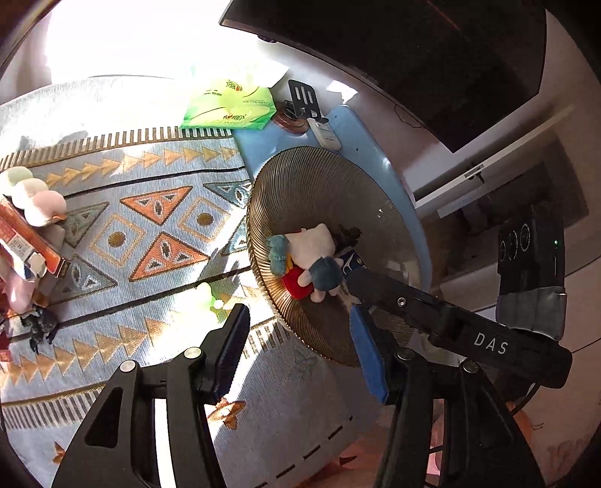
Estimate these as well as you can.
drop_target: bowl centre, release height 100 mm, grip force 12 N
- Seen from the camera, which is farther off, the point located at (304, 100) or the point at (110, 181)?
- the point located at (304, 100)
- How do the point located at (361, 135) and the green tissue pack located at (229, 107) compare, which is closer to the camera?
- the green tissue pack
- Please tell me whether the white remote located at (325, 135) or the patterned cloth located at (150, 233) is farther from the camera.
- the white remote
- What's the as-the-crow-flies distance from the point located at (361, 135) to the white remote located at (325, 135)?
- approx. 7.2 cm
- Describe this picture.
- Black robot grippers reach over a patterned cloth and a large round bowl holding small soft toys, with a green plastic pack and a black spatula nearby and a dark screen at the top.
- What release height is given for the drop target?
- The release height given is 100 mm.
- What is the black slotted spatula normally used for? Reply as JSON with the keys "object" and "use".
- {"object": "slotted spatula", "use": "turning and lifting food while cooking"}
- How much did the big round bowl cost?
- The photo can't show what the bowl cost, so I can't tell.
